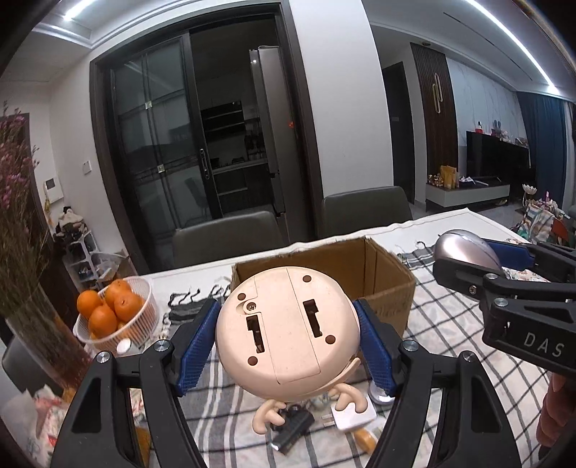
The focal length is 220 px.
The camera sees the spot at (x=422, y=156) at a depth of 2.34 meters.
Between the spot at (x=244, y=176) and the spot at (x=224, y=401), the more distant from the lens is the spot at (x=244, y=176).
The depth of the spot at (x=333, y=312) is 0.09 meters.
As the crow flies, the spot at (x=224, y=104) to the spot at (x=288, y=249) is 3.23 meters.
